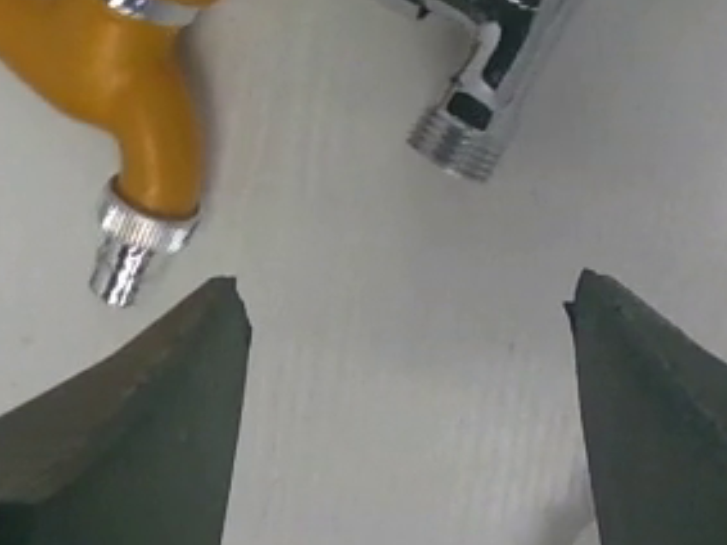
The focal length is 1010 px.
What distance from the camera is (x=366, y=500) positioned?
0.837 ft

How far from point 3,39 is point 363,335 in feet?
0.36

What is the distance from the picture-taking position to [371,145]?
23.5 cm

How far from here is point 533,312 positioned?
0.23m

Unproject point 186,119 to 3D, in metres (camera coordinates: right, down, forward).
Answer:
(-0.040, -0.035, 0.229)

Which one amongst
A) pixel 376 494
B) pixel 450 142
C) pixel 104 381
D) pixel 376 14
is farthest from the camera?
pixel 376 494

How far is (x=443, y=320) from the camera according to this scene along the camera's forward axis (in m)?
0.24

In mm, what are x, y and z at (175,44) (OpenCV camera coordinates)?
(-45, -55, 242)

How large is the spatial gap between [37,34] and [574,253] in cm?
13.2

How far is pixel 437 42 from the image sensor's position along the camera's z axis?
0.23m

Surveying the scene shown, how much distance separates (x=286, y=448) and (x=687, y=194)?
0.12 metres

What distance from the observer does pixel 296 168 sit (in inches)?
9.51

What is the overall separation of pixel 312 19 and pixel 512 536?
132 millimetres

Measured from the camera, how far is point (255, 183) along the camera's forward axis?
0.804 ft

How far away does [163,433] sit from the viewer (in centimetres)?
10.5

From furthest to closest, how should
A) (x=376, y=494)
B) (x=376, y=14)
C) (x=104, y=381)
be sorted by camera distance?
(x=376, y=494)
(x=376, y=14)
(x=104, y=381)

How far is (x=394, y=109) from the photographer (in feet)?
0.76

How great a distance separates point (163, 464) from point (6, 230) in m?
0.18

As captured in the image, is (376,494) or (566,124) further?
(376,494)

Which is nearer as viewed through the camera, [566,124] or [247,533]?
[566,124]

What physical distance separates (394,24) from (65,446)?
16.0 centimetres

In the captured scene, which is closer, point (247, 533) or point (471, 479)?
point (471, 479)

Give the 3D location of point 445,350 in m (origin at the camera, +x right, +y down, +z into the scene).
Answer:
(0.020, 0.018, 0.241)
